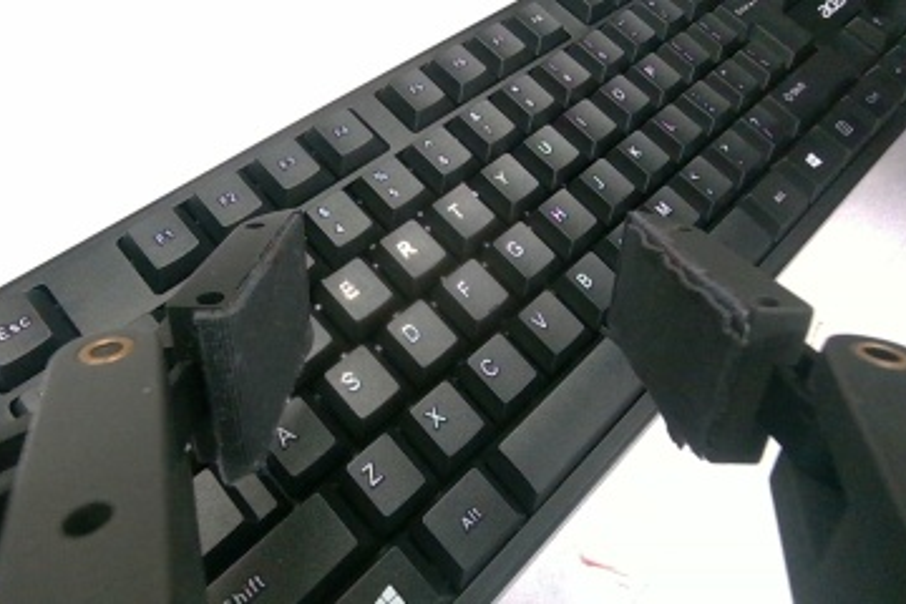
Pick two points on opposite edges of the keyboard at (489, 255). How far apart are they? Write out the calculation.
Real span ≈ 13.1 cm
Endpoints: (387, 73), (607, 467)
Span in pixels = √((607 - 387)² + (467 - 73)²) = 451 px
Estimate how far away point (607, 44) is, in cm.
19.1
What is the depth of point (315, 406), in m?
0.126
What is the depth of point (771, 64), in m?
0.200
